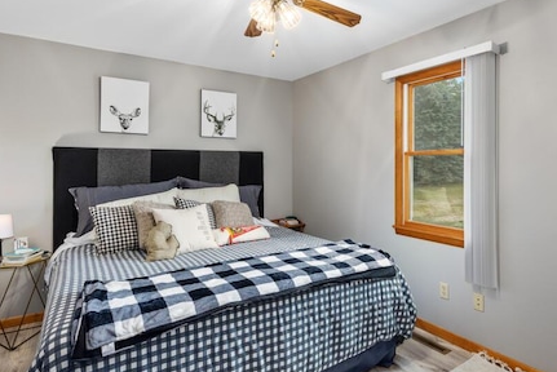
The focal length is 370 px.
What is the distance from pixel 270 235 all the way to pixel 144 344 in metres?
1.75

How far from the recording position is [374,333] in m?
2.16

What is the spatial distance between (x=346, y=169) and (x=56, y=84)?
2656 millimetres

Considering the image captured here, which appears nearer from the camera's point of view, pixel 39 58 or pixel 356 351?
pixel 356 351

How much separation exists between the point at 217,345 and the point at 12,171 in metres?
2.50

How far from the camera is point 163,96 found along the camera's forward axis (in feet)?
12.1

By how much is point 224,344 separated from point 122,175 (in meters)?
2.30

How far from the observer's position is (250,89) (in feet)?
13.7

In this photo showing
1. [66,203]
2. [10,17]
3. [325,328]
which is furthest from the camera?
[66,203]

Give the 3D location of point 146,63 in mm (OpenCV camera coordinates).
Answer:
(-1229, -1158, 3592)

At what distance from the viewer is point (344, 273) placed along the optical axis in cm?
206

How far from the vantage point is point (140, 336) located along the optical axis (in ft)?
4.90

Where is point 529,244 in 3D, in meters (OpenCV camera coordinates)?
(1.55, 0.36, 2.19)

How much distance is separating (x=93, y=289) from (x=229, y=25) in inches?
79.3

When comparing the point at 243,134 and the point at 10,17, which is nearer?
the point at 10,17

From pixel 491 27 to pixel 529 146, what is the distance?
2.74ft

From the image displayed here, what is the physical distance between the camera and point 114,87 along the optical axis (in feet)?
11.3

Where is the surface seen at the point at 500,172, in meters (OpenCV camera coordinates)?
(1.46, -0.09, 2.32)

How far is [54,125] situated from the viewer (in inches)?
129

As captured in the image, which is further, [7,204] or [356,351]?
[7,204]

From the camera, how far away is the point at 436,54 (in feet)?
8.88

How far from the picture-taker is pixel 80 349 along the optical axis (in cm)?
140

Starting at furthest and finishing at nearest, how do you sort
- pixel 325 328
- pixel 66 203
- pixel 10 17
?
pixel 66 203
pixel 10 17
pixel 325 328
